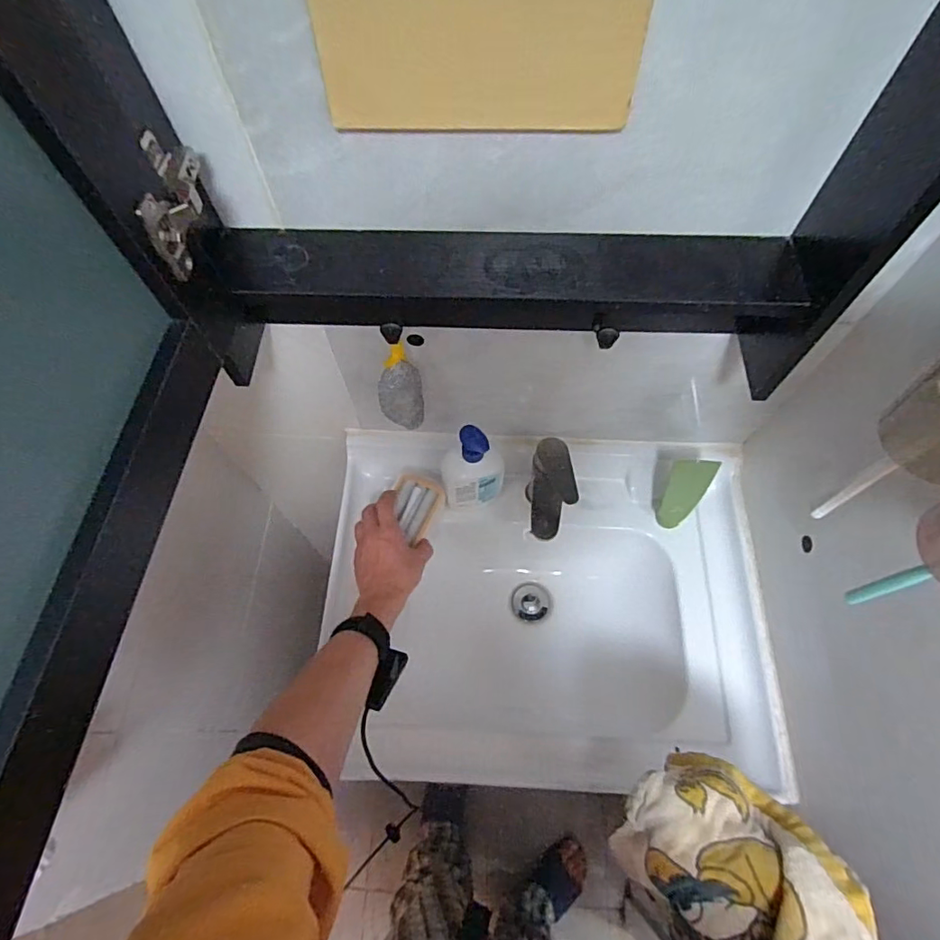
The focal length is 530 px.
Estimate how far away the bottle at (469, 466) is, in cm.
76.3
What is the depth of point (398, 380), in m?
0.608
